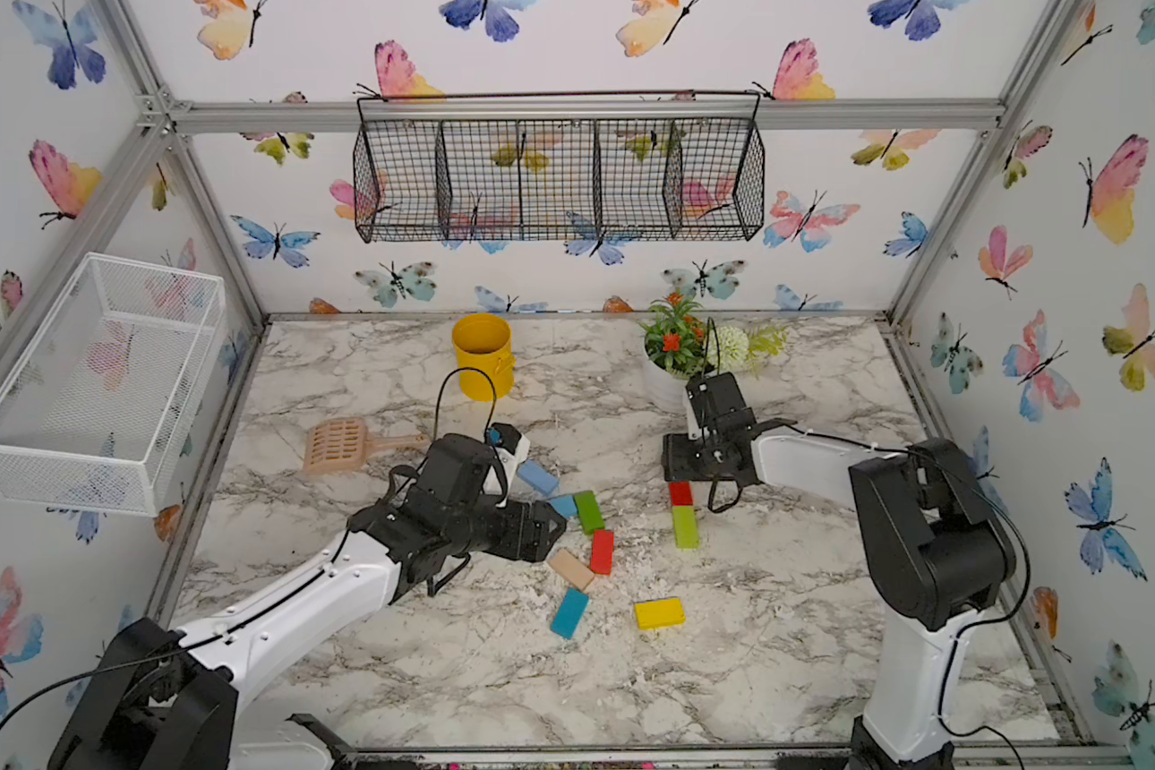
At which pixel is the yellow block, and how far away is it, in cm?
(650, 614), 88.3 cm
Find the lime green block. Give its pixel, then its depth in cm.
(685, 516), 97.6 cm
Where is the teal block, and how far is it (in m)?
(568, 614), 0.890 m
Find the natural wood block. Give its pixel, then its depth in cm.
(575, 571), 92.4 cm
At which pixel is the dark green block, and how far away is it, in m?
(590, 519), 0.976 m
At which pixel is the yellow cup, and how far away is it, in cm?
(485, 349), 104.0 cm
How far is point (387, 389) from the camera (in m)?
1.139
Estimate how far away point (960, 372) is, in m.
1.104
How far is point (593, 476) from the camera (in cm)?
102.4
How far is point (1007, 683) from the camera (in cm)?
83.5
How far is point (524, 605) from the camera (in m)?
0.895
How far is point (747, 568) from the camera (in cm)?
93.2
